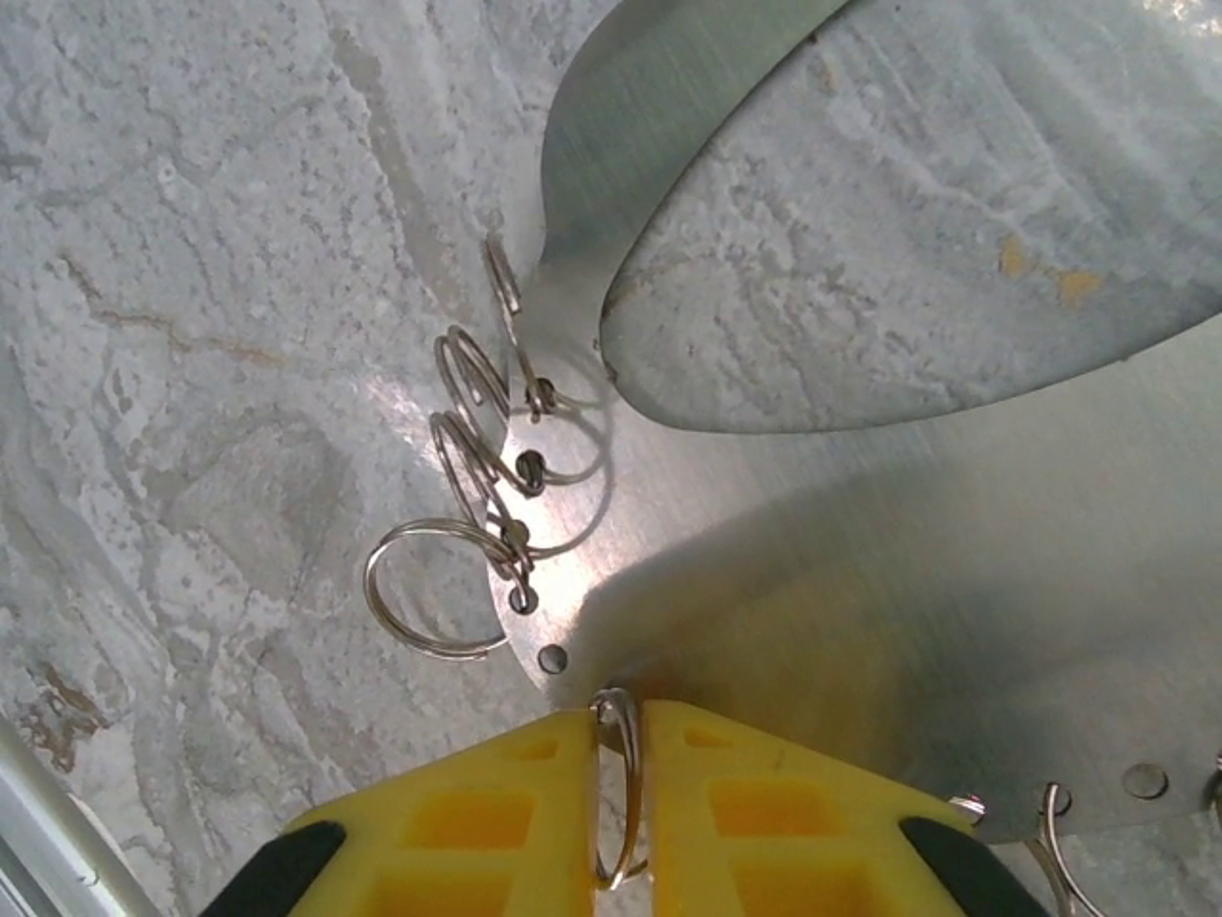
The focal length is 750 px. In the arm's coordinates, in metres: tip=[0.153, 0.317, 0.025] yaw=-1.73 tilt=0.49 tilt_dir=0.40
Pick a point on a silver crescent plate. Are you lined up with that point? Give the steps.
Silver crescent plate: pixel (965, 602)
Where the gripper would land: (639, 715)
Gap right in the picture ≈ 0.042 m
Gap up in the picture ≈ 0.017 m
Picture right, in the arm's axes = (cos(yaw), sin(yaw)) = (cos(-1.73), sin(-1.73)) = (-0.159, -0.987)
Picture up, in the arm's axes = (-sin(yaw), cos(yaw)) = (0.987, -0.159)
Move = gap right × picture right + gap up × picture up = 0.042 × (-0.159, -0.987) + 0.017 × (0.987, -0.159) = (0.010, -0.044) m
Target = tip + move = (0.153, 0.317) + (0.010, -0.044) = (0.163, 0.273) m
Length of the move = √(0.010² + (-0.044)²) = 0.045 m
Lined up (within 0.02 m)? 0.045 ≥ 0.02, so no
